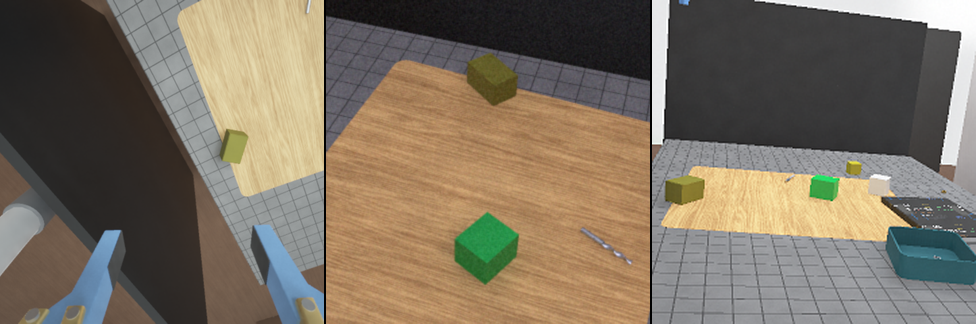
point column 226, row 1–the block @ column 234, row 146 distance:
23 cm
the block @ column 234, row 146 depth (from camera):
40 cm
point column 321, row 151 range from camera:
42 cm
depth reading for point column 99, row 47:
81 cm
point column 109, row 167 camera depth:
50 cm
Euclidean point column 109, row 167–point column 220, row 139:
24 cm
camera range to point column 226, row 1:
34 cm
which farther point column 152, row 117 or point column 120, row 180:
point column 152, row 117
